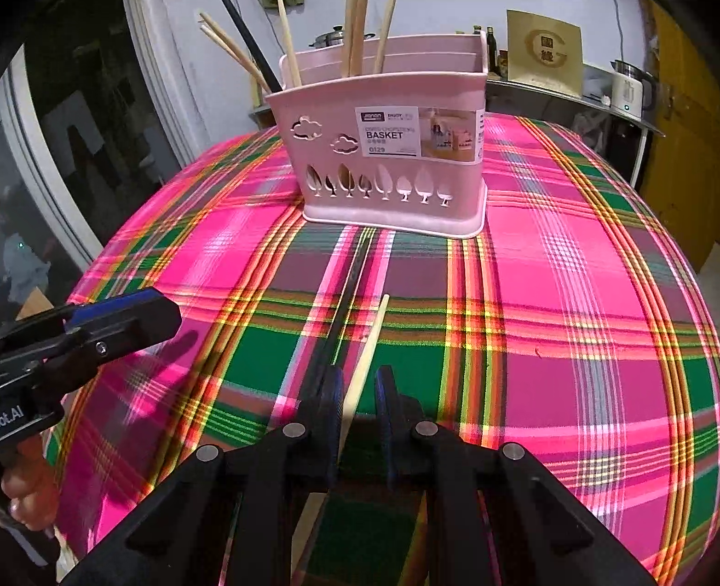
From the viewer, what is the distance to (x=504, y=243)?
17.0 cm

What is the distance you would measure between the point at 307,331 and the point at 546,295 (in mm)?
138

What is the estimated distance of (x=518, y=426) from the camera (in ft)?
0.32

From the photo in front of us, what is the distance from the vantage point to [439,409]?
111mm

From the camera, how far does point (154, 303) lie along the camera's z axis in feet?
0.30

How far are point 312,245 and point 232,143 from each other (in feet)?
1.64

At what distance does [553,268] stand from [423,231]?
9.2 centimetres

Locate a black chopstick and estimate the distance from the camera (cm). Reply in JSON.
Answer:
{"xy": [345, 299], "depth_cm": 16.2}

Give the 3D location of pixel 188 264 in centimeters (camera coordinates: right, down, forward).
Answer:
(-15.3, -2.7, 22.0)

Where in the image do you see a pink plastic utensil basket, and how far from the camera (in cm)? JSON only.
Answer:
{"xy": [387, 147], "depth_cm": 15.6}

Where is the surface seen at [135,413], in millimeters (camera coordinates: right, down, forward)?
(-146, 76, 128)

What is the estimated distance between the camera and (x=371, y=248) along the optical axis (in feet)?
0.61

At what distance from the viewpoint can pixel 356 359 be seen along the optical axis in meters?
0.14

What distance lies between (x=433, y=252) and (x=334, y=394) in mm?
114

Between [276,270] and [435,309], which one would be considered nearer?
[435,309]

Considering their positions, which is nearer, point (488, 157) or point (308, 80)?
point (308, 80)

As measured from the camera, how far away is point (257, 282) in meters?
0.19

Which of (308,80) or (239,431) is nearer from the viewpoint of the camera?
(239,431)

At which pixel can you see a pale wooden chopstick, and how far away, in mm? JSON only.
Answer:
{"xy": [366, 359], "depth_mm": 134}

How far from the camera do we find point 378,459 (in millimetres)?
102
